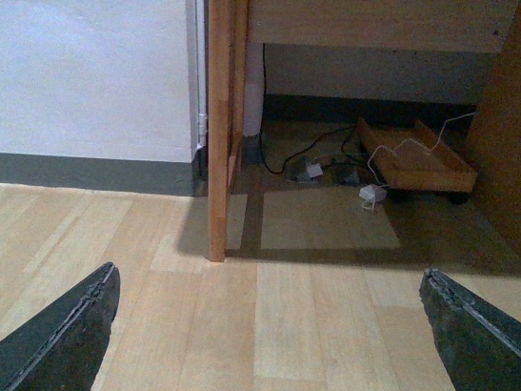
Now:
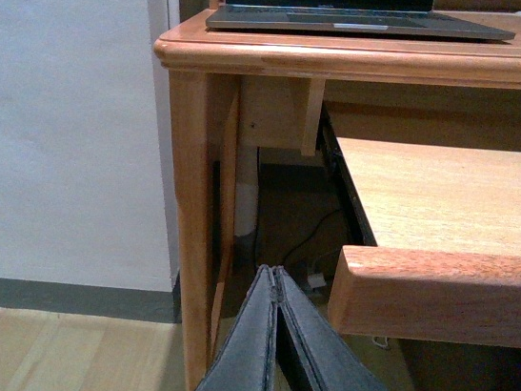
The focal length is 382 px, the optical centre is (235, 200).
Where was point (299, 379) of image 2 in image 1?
on the gripper
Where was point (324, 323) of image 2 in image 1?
on the gripper
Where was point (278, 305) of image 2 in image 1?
on the gripper
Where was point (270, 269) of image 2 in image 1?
on the gripper
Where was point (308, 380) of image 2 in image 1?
on the gripper
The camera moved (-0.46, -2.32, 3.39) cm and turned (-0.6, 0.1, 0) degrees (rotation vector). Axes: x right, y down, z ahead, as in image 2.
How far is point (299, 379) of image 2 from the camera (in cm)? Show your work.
Match in image 1: it moves with the camera, so can't triangulate
Depth ≈ 7.2 cm
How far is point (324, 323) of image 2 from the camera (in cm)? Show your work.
Match in image 1: it moves with the camera, so can't triangulate
Depth ≈ 7.7 cm
